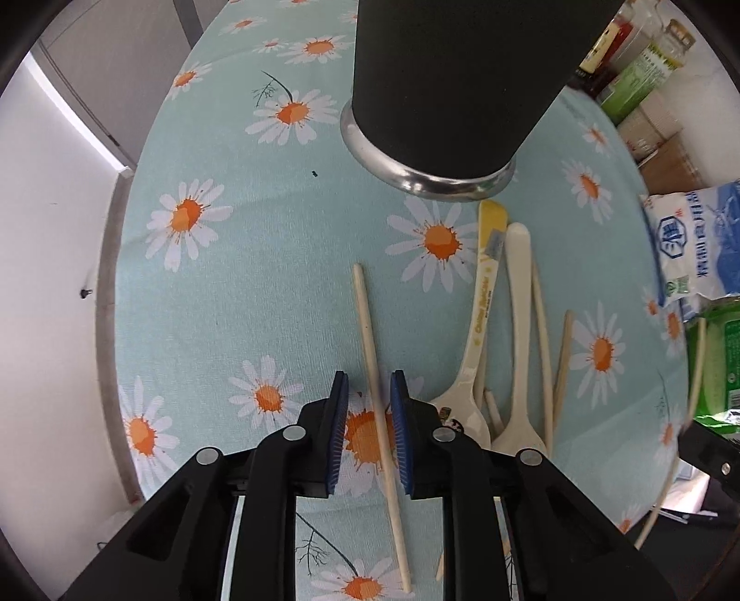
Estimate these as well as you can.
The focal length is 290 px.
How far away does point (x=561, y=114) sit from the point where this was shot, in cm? about 18.3 cm
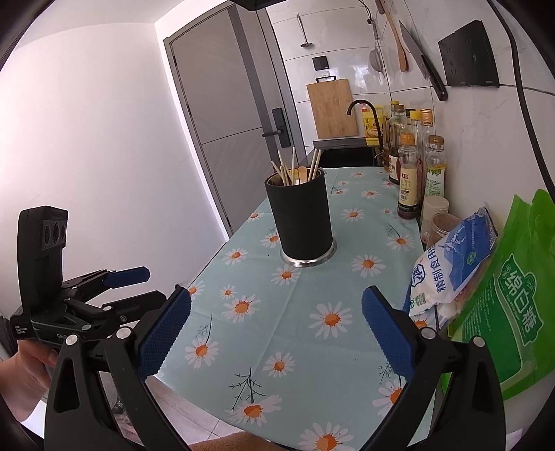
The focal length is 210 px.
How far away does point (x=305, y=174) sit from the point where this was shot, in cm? about 39.8 cm
